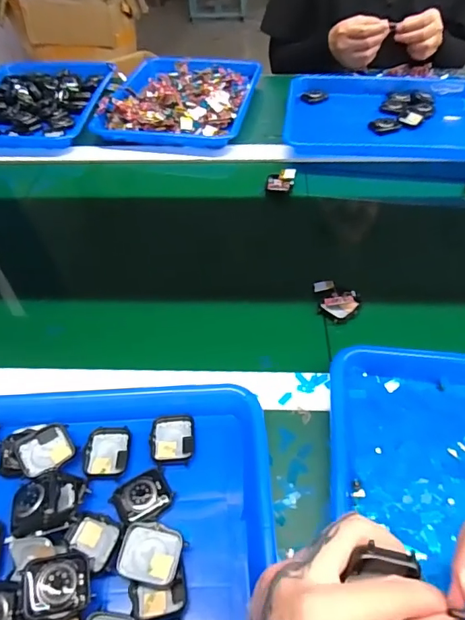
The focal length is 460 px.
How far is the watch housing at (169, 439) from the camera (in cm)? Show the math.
Edges: (172, 416), (172, 462)
Actual size ≈ 4.1 cm
Size in pixels = 462 − 416 = 46 px
Distance = focal length × actual size ÷ size in pixels = 460 × 4.1 ÷ 46 = 41.0 cm
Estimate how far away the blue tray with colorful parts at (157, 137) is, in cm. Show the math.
Edges: (94, 115), (243, 121)
Actual size ≈ 26.4 cm
Size in pixels = √((243 − 94)² + (121 − 115)²) = 149 px
Distance = focal length × actual size ÷ size in pixels = 460 × 26.4 ÷ 149 = 81.5 cm
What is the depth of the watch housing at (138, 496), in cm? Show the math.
Edges: (117, 512), (168, 485)
Actual size ≈ 4.7 cm
Size in pixels = √((168 − 117)² + (512 − 485)²) = 58 px
Distance = focal length × actual size ÷ size in pixels = 460 × 4.7 ÷ 58 = 37.3 cm
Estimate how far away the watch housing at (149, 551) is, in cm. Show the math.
Edges: (158, 523), (141, 583)
Actual size ≈ 4.5 cm
Size in pixels = √((158 − 141)² + (583 − 523)²) = 62 px
Distance = focal length × actual size ÷ size in pixels = 460 × 4.5 ÷ 62 = 33.4 cm
